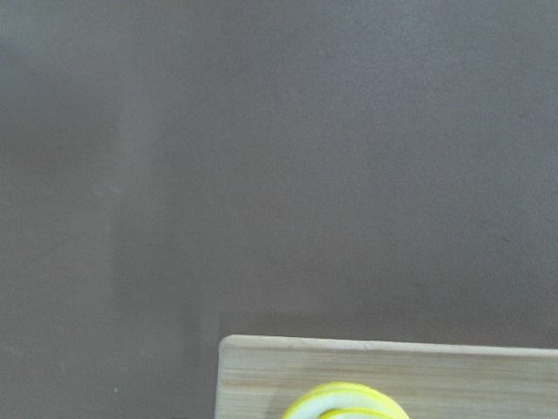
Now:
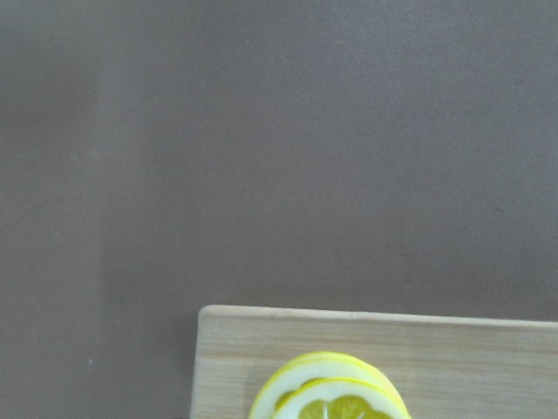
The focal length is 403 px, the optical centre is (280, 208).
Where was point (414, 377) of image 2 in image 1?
[427, 406]
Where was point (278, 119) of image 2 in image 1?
[291, 153]
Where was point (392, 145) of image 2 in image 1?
[401, 178]
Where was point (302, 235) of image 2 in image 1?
[316, 266]
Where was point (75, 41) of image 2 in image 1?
[96, 80]
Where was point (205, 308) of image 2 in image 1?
[225, 339]
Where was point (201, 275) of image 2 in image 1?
[220, 305]
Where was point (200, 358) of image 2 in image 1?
[221, 388]
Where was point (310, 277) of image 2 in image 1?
[325, 306]
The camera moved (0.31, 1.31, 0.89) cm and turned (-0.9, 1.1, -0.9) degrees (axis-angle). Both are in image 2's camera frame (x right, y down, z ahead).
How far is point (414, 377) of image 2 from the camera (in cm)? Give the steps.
In image 1: (427, 406)
Lens distortion: small
Corrected for the turn = (427, 406) rotated by (0.9, -1.1, 0.9) degrees = (414, 399)
Disparity in y = 399 - 377 = 22 px
Pixels from centre = 399 - 208 = 191 px
Depth = (focal length * move down - pixels from centre * move ahead) / disparity = (403 * 1.31 - 191 * 0.89) / 22 = (527.93 - 169.99) / 22 = 357.94 / 22 = 16.3 cm
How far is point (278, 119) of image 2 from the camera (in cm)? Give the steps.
In image 1: (291, 153)
Lens distortion: small
Corrected for the turn = (291, 153) rotated by (0.9, -1.1, 0.9) degrees = (284, 147)
Disparity in y = 147 - 119 = 28 px
Pixels from centre = 147 - 208 = -61 px
Depth = (focal length * move down - pixels from centre * move ahead) / disparity = (403 * 1.31 - (-61) * 0.89) / 28 = (527.93 - (-54.29)) / 28 = 582.22 / 28 = 20.8 cm
